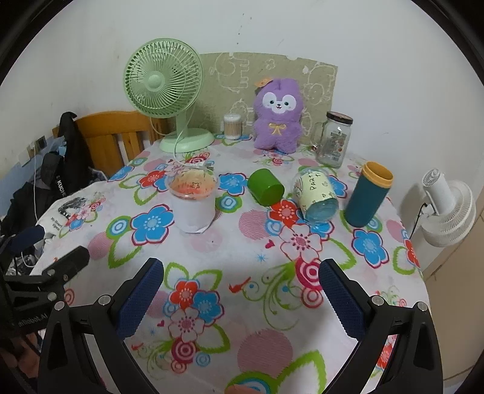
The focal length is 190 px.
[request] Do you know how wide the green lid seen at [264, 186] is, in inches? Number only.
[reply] 2.5
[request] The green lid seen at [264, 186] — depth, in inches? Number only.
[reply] 11.6
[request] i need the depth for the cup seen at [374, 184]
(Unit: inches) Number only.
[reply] 8.9
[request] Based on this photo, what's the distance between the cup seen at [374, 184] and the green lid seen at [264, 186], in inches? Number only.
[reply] 6.9
